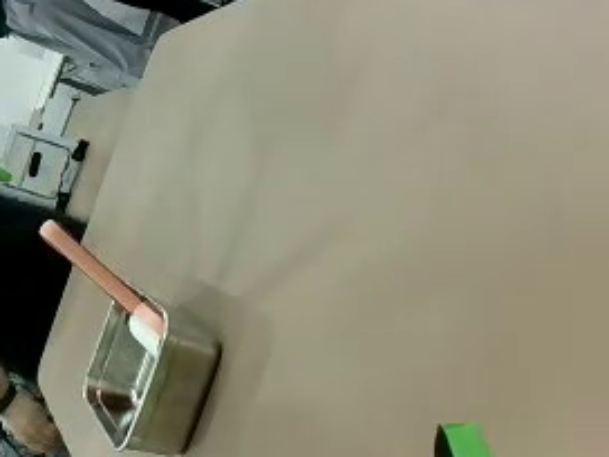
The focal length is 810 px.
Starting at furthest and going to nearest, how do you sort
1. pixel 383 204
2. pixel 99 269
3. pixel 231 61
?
1. pixel 231 61
2. pixel 99 269
3. pixel 383 204

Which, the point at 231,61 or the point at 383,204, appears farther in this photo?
the point at 231,61

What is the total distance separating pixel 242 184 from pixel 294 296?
0.191m

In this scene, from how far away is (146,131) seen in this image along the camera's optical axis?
1.129m

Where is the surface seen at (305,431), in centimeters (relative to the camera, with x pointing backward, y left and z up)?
(-51.6, -0.2, -13.1)

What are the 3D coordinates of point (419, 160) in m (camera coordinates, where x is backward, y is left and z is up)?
(-0.515, -0.074, 0.043)

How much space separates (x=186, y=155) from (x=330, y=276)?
1.354ft

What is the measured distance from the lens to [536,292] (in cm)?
38.6

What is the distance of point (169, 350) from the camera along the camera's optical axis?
62.7 cm

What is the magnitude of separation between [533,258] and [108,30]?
2950mm

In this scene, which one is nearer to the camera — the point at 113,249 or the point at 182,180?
the point at 182,180

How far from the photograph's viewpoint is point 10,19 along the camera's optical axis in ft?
9.718

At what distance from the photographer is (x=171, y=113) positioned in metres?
1.056

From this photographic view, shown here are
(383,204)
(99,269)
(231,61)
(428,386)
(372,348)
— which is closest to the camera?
(428,386)

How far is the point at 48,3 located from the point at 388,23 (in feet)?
8.772

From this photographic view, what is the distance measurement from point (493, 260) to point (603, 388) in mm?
110

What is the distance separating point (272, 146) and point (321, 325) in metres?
0.232

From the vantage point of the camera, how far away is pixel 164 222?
92.4cm

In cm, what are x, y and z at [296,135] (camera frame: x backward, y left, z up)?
(-68.6, 0.6, 7.8)

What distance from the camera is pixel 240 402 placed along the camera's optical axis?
0.610 m

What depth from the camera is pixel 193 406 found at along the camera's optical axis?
25.69 inches

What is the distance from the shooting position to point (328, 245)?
577mm

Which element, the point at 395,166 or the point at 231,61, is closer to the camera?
the point at 395,166
